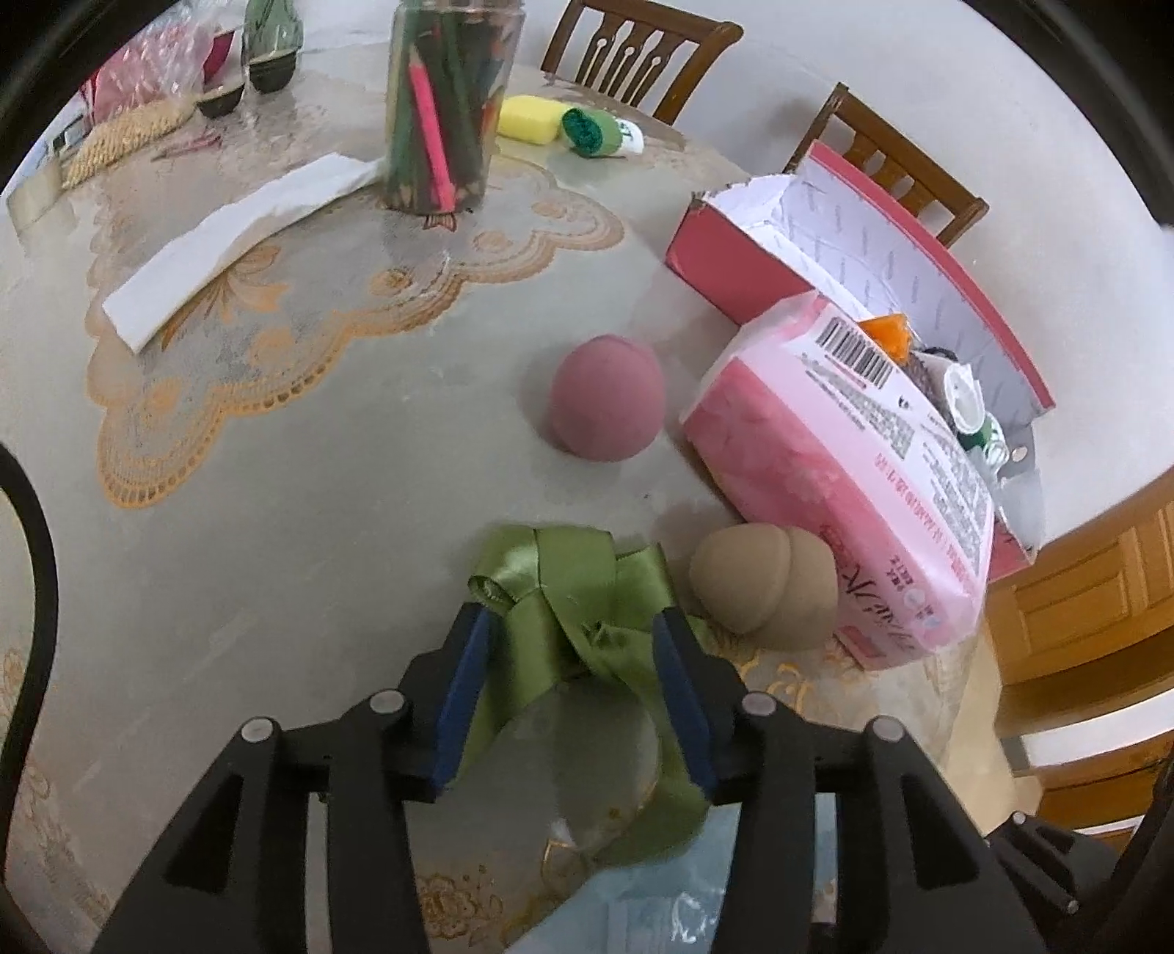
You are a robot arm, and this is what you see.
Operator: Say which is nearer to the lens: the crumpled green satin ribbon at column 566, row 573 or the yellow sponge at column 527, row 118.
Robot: the crumpled green satin ribbon
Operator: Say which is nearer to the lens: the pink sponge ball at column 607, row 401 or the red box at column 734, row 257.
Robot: the pink sponge ball
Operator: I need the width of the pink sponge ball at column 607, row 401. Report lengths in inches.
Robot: approximately 1.5 inches
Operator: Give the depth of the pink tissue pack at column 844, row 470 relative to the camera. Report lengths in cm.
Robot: approximately 12.1 centimeters
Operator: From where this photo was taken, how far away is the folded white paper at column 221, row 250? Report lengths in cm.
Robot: approximately 14.1 centimeters
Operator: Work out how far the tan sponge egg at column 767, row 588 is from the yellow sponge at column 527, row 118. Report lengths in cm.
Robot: approximately 34.9 centimeters
